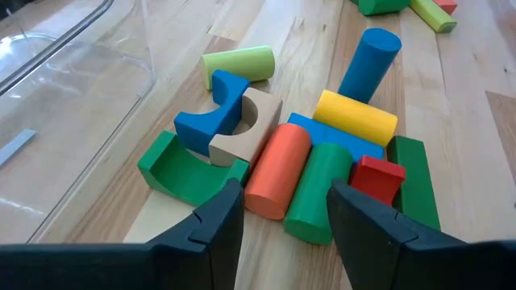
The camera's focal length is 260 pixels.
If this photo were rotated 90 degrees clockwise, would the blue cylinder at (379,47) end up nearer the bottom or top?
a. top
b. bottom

b. bottom

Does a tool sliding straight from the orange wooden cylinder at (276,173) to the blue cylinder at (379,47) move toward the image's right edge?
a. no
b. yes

b. yes

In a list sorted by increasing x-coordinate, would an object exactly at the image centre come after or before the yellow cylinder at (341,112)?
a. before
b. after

a. before

